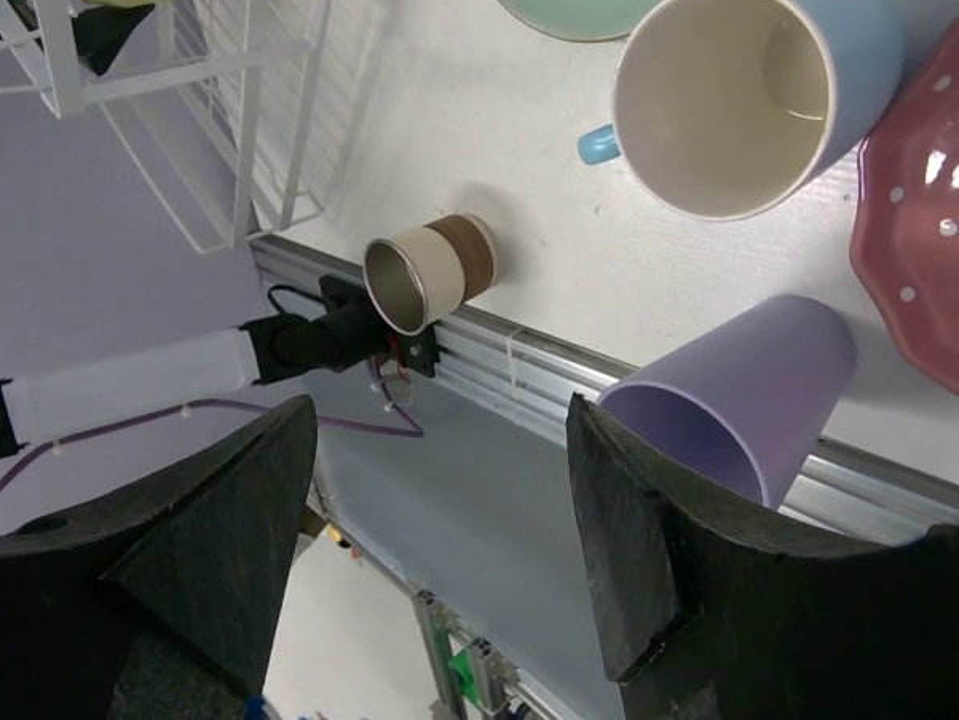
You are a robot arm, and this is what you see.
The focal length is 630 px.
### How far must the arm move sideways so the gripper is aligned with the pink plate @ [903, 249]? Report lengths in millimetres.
199 mm right.

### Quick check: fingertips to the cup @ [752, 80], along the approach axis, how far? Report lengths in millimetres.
189 mm.

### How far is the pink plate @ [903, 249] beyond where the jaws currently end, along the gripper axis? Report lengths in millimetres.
123 mm.

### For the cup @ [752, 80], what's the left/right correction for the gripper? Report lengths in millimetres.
136 mm right.

